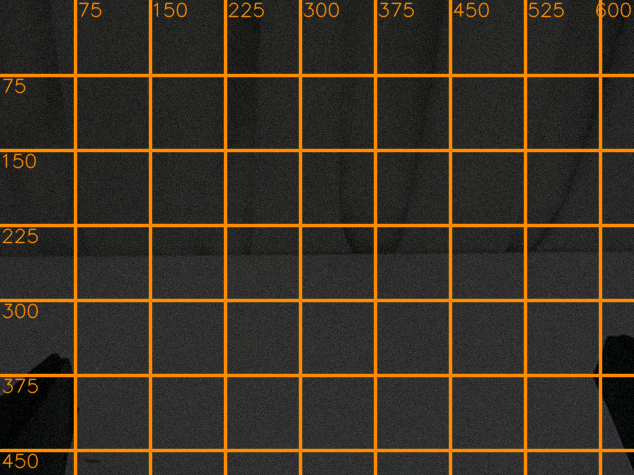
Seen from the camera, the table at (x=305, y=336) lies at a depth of fifty-one centimetres.
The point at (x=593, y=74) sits fifty-one centimetres from the camera.
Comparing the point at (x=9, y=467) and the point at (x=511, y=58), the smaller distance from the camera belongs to the point at (x=9, y=467).
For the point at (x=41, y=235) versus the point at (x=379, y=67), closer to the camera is the point at (x=379, y=67).
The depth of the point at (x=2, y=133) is fifty centimetres.
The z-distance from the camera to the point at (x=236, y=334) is fifty-one centimetres.
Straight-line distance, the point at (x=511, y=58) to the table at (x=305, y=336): twenty-six centimetres.
